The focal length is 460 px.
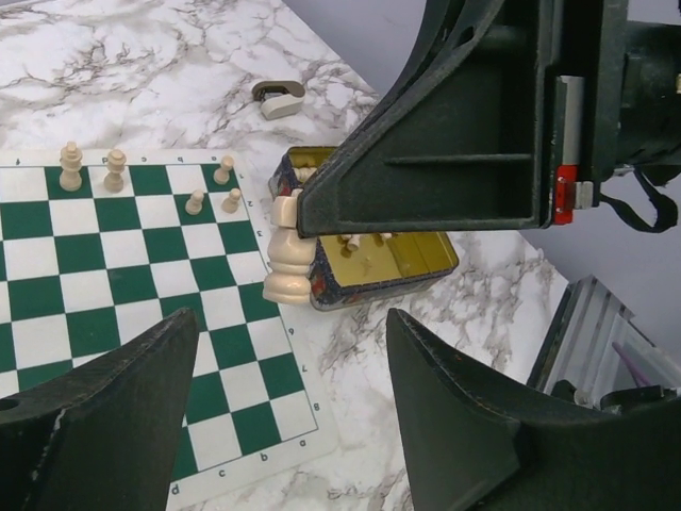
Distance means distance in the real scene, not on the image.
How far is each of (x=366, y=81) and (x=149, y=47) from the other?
1.118 ft

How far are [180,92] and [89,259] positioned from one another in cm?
24.1

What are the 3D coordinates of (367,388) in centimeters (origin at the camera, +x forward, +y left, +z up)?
(45.9, -2.6, -13.2)

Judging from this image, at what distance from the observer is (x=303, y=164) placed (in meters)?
0.529

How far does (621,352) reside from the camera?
68.3 cm

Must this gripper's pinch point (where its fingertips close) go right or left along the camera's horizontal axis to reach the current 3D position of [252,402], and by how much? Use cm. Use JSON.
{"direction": "left", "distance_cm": 6.1}

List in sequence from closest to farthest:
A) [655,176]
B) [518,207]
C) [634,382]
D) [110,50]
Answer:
[518,207] → [655,176] → [110,50] → [634,382]

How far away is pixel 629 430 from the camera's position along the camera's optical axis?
4.2 centimetres

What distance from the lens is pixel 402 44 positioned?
685 mm

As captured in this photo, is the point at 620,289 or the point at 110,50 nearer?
the point at 110,50

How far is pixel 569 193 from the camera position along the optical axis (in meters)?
0.157

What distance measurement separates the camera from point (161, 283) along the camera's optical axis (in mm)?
407

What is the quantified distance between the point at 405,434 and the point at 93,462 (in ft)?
0.247

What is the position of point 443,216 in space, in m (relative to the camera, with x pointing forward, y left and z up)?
(0.163, -0.035, 0.013)

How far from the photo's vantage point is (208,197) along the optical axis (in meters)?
0.475

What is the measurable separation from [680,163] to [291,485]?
0.346 metres

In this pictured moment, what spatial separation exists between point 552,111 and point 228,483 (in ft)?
1.129

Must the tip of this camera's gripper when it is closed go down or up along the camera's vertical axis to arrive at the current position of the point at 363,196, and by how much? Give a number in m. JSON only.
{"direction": "up", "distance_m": 0.040}

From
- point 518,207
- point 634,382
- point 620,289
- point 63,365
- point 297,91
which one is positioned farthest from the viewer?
point 620,289

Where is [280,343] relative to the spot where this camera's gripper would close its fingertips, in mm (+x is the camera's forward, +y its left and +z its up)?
(288, 42, -63)

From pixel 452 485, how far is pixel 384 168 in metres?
0.102

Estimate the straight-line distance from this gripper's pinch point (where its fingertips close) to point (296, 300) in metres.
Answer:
0.011

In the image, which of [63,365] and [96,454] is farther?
[63,365]

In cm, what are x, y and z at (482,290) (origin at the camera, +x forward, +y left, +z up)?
(61.1, -18.4, -4.5)

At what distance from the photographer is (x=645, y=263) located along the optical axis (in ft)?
2.221

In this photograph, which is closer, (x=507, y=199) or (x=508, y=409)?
(x=508, y=409)

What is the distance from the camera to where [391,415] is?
1.499 feet
